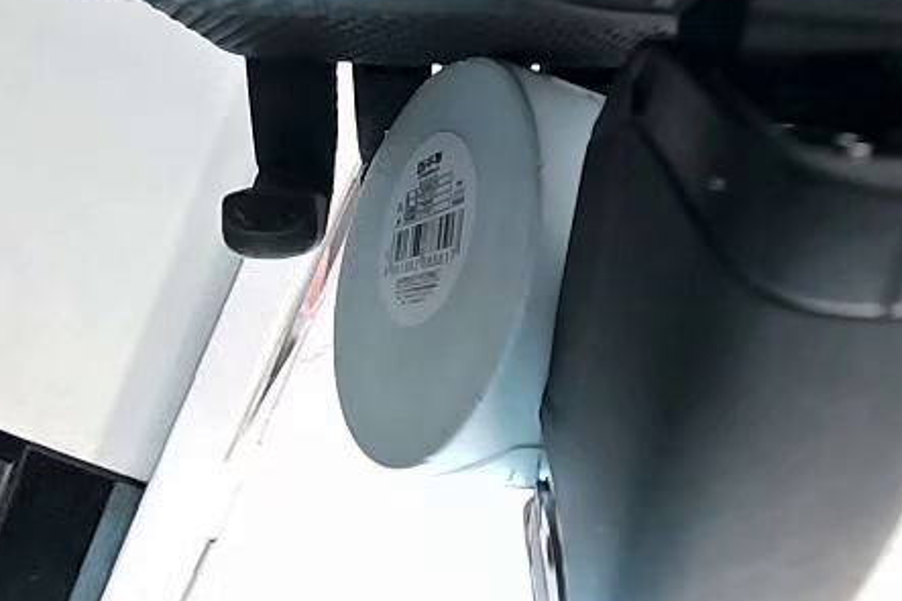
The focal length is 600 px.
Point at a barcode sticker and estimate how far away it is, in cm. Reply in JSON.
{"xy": [434, 202], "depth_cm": 9.6}
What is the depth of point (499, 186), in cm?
8.1
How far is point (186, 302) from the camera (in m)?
0.49
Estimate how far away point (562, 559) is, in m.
0.07
